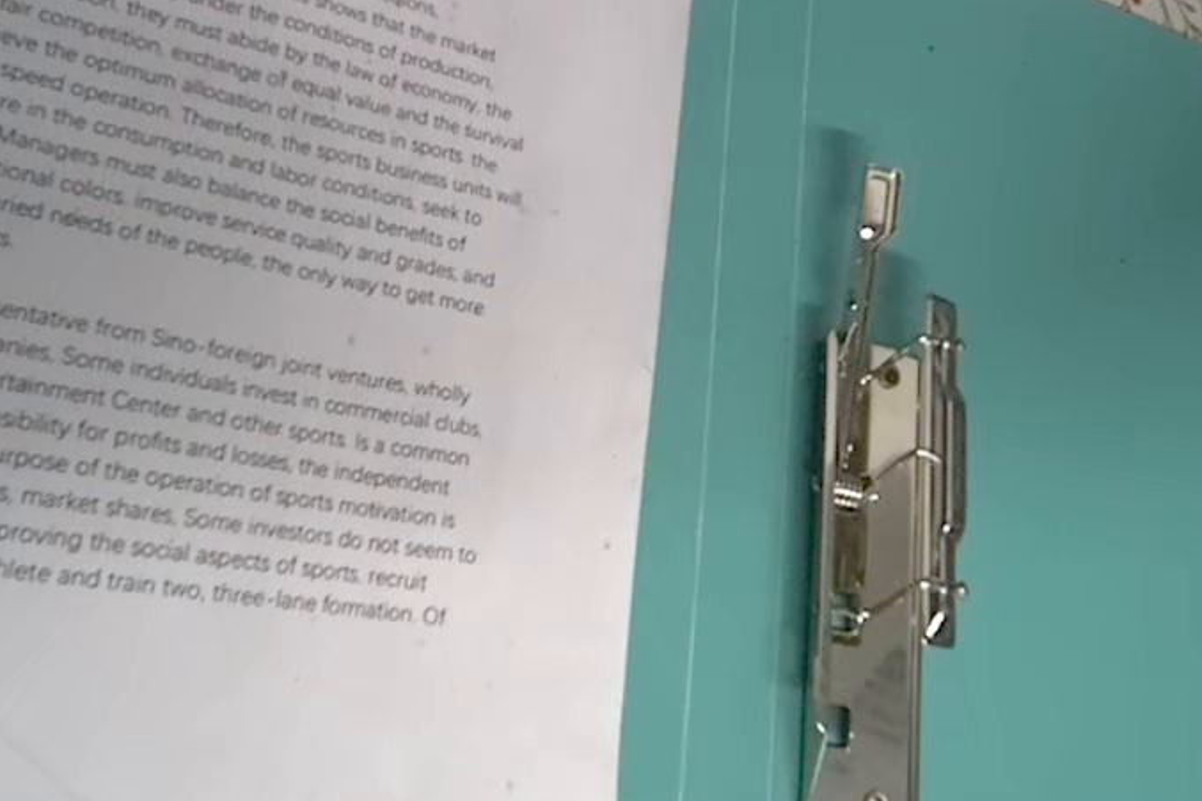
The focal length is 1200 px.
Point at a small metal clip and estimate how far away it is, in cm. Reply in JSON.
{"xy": [890, 482], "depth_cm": 25.5}
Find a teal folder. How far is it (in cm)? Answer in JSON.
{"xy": [1197, 697], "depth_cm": 30.0}
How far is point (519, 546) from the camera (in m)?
0.23
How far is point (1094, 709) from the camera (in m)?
0.28
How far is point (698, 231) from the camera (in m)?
0.26
